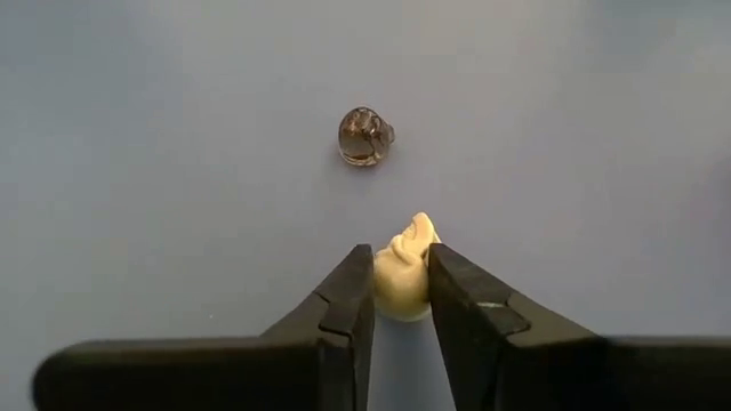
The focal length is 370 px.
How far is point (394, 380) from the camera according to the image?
10.6 centimetres

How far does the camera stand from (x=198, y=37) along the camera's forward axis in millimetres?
166

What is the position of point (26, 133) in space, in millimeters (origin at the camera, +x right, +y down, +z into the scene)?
(-120, -26, 132)

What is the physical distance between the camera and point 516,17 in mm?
202

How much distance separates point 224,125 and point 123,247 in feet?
0.184

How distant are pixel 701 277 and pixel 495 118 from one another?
0.095 m

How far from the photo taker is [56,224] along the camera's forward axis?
11.7 cm

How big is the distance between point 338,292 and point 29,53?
0.561 ft

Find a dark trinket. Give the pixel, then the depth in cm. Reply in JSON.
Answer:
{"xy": [366, 136], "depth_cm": 13.1}

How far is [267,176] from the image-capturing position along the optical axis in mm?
134

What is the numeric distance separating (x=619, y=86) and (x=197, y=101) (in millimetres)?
196

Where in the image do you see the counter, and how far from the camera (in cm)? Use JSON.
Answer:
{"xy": [136, 136], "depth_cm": 13.7}

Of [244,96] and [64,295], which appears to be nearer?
[64,295]

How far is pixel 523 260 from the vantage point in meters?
0.129

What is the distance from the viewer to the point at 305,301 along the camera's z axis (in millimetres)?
72

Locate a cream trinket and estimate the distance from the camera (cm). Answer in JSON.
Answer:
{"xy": [402, 274], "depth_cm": 9.9}

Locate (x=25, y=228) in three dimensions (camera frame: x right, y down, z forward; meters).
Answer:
(-0.105, 0.007, 0.115)

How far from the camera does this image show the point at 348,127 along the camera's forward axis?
13.0cm

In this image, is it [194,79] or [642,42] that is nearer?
[194,79]

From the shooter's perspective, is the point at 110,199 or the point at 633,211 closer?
the point at 110,199
